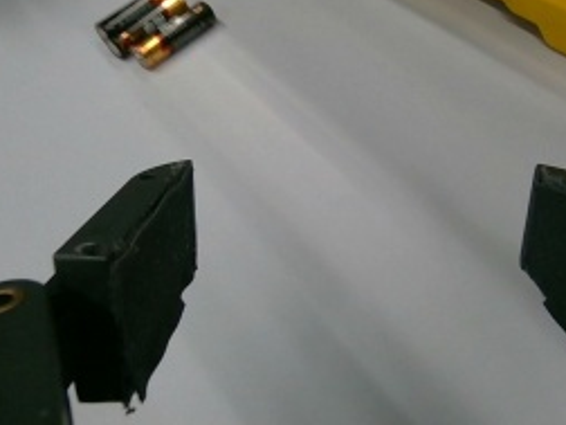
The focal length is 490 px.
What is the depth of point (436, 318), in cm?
16.5
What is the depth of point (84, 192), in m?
0.212
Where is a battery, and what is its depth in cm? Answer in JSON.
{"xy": [185, 28], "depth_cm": 26.7}
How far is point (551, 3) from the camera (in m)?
0.234
